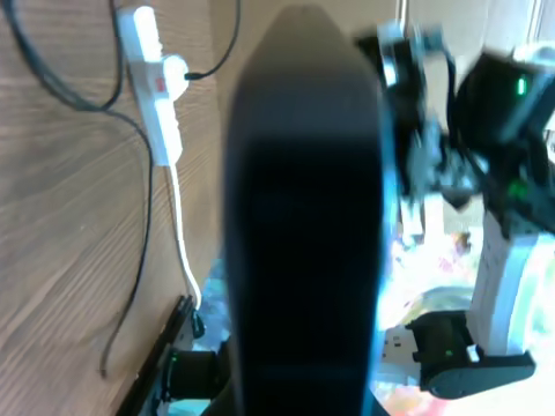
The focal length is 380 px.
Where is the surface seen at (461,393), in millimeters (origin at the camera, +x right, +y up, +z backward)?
(220, -221, -428)

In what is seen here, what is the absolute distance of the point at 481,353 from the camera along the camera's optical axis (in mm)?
419

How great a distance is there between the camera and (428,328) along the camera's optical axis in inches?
18.32

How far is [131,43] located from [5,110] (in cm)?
21.0

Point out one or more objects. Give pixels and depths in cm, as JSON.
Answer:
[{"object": "socket", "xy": [153, 80], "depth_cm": 47.5}, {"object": "phone", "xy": [303, 208], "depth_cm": 4.5}]

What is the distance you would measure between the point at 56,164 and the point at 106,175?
0.084 meters

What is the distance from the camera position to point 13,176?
29.7 centimetres

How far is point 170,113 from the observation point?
54.0cm

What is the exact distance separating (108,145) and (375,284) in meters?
0.438

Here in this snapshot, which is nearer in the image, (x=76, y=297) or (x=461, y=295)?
(x=76, y=297)

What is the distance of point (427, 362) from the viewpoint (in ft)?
1.408

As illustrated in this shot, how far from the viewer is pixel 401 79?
272 millimetres

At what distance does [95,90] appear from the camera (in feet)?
1.323

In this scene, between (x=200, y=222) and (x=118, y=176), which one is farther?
(x=200, y=222)

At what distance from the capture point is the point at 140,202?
508 mm

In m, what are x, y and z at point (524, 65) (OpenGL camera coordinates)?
(0.189, 0.109, -0.272)

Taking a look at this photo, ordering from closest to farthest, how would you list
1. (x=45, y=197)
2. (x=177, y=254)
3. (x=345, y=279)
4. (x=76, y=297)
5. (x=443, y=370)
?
(x=345, y=279), (x=45, y=197), (x=76, y=297), (x=443, y=370), (x=177, y=254)

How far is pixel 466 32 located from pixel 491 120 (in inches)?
27.06
